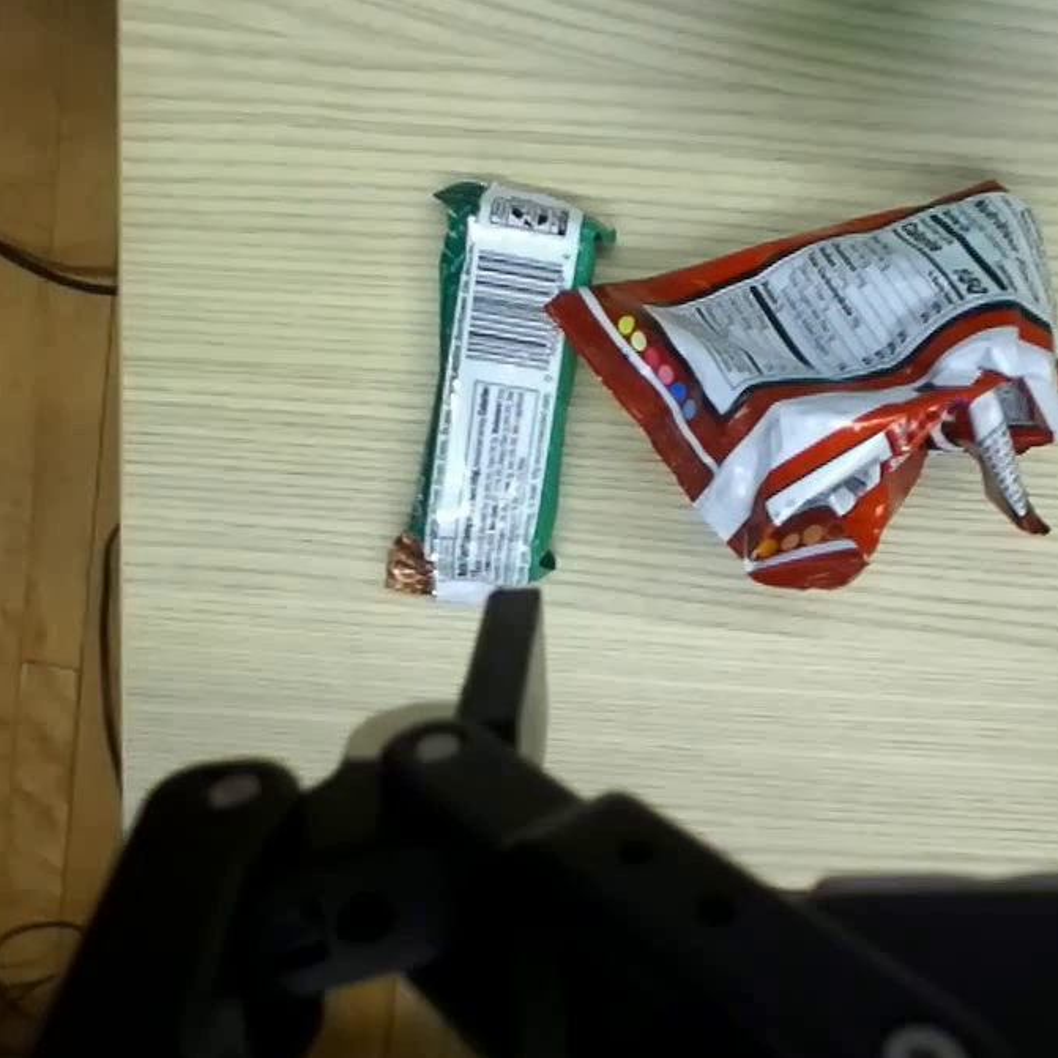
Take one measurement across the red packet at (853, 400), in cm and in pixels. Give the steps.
Real span ≈ 10.9 cm
Edge pixels: (657, 451), (1057, 347)
Span in pixels = √((1057 - 657)² + (451 - 347)²) = 413 px
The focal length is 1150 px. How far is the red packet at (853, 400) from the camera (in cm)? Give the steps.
Depth = focal length · real span / span in pixels = 1150 · 10.9 / 413 = 30.4 cm
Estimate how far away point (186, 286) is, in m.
0.353
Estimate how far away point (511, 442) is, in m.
0.343
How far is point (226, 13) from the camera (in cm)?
33.6
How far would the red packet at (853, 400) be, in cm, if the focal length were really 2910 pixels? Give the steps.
Depth = focal length · real span / span in pixels = 2910 · 10.9 / 413 = 76.8 cm
